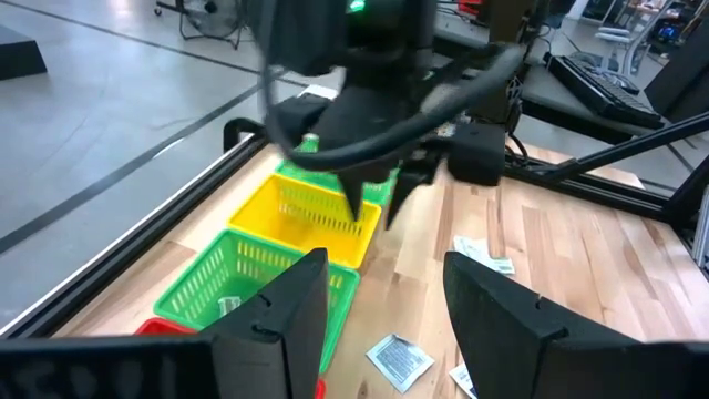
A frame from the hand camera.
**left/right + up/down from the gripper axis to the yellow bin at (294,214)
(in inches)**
3.9 inches to the left; 5.1 inches down

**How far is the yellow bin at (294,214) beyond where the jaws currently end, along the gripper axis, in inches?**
14.3 inches

